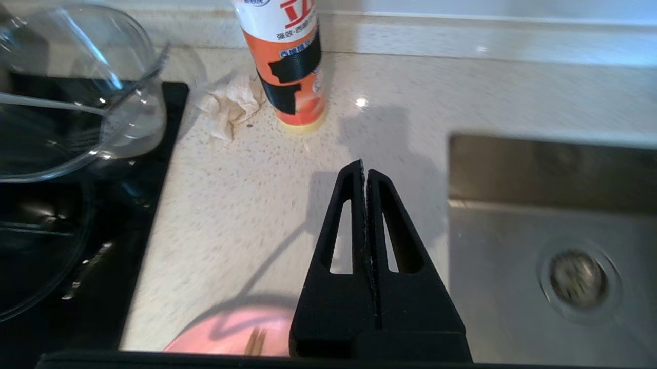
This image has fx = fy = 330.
Looking at this photo, what's the depth of pixel [386, 103]?
32.2 cm
Looking at this photo, what's the depth of pixel [299, 116]?
28.2 cm
Looking at this photo, what's the depth of pixel [245, 209]?
28.8 cm
Looking at this photo, what's the depth of pixel [396, 120]?
31.6 cm
Looking at this photo, what's the depth of pixel [288, 86]?
24.8 cm
Looking at this photo, what's the depth of pixel [225, 191]?
29.2 cm
